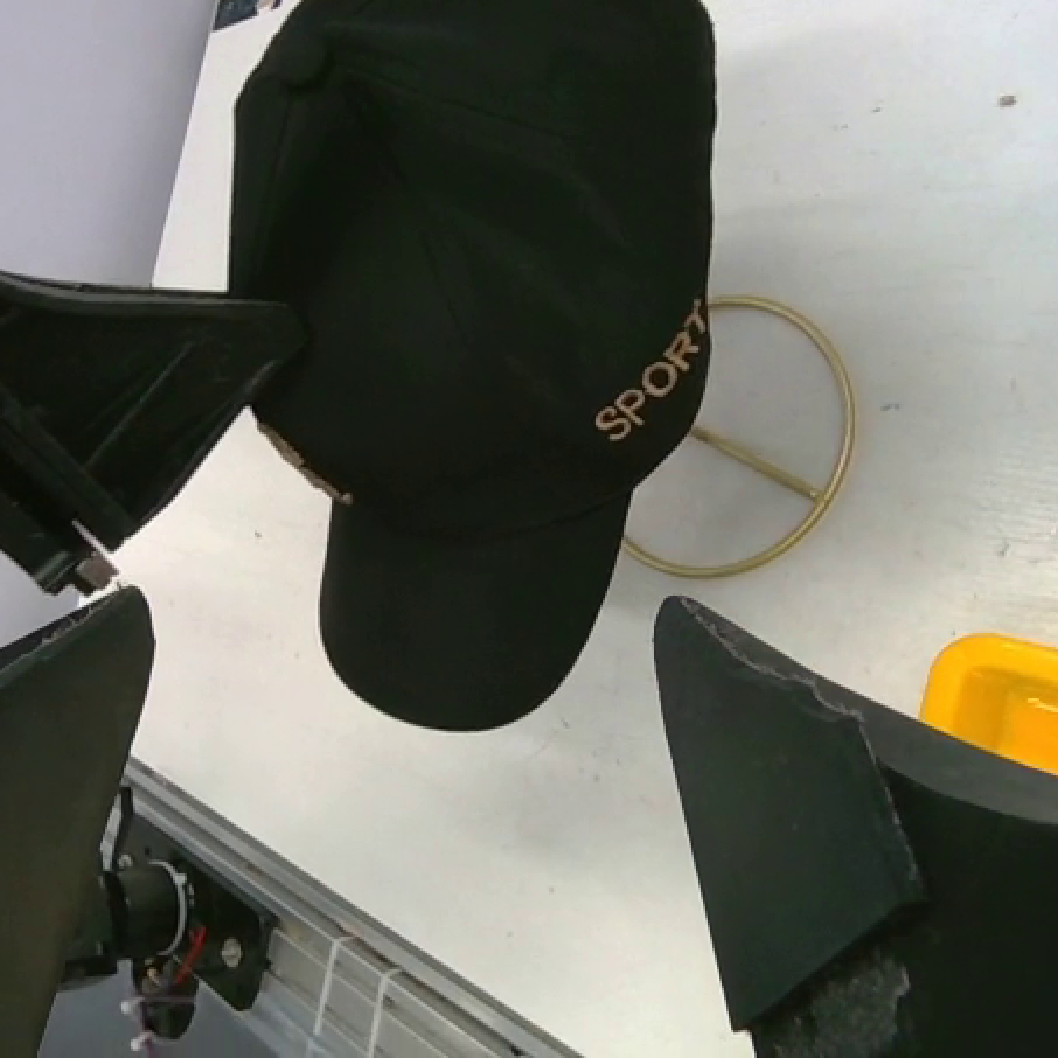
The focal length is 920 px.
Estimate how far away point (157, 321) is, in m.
0.24
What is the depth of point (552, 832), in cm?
49.1
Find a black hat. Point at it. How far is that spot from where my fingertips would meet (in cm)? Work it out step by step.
Where the fingertips would meet: pixel (401, 613), depth ≈ 14.9 cm
Black hat: pixel (477, 122), depth ≈ 23.9 cm
Ahead = object depth - fingertip depth = 23.9 - 14.9 = 9.0 cm
Right of the fingertips ≈ 1.6 cm
Down from the fingertips ≈ -11.9 cm
Straight-line distance = √(ahead² + right² + down²) = √(9.0² + 1.6² + (-11.9)²) = 15.0 cm
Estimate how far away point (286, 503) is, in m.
0.69
